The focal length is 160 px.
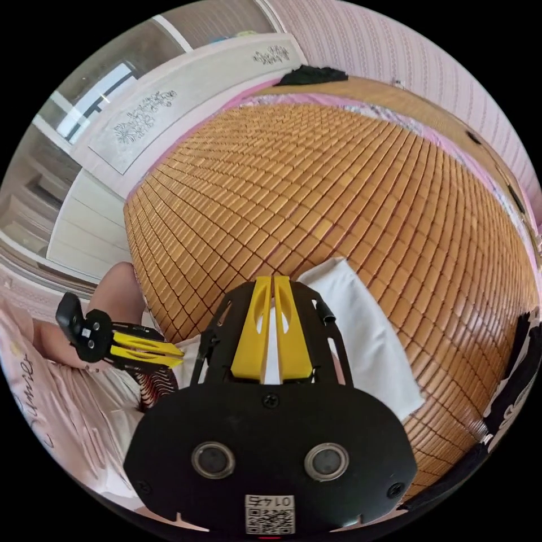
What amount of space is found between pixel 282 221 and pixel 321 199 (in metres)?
0.079

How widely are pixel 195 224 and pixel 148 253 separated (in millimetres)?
174

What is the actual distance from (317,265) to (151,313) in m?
0.360

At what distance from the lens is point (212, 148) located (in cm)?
42.5

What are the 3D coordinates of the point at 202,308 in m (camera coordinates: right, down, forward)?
(-0.119, 0.055, 0.252)

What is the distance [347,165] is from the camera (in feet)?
0.831

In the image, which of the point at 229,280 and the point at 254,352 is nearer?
the point at 254,352

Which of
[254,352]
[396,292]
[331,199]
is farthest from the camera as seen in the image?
[331,199]

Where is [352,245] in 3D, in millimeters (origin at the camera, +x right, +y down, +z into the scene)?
(117, -45, 213)

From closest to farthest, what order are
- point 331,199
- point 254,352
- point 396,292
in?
point 254,352 < point 396,292 < point 331,199

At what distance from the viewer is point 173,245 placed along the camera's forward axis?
0.317 metres

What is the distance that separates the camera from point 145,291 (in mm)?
312

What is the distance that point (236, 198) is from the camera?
30.1 cm

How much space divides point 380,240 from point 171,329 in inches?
15.55

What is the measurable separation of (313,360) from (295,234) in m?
0.209

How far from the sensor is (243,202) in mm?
293

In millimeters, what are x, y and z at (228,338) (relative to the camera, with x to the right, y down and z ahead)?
(-21, 30, 71)

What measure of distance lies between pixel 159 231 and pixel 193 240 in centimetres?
16.3

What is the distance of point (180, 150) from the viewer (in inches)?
20.89

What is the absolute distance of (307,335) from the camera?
2.85 inches

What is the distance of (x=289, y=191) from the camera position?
10.63 inches

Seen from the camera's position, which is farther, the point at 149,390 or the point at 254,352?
the point at 149,390
